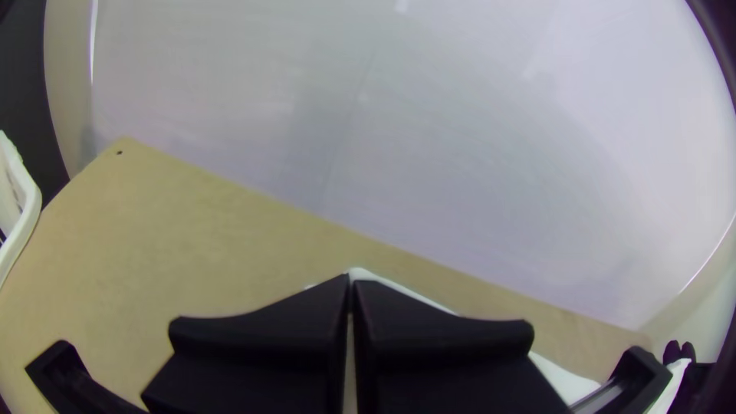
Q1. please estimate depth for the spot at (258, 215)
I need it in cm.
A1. 20.7 cm

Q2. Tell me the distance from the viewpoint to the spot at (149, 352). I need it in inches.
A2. 4.2 in

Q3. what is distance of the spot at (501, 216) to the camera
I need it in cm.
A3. 31.7 cm

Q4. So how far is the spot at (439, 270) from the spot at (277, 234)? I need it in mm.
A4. 145 mm

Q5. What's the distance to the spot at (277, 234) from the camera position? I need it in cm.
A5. 20.1 cm

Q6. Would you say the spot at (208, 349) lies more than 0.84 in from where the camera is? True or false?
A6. True

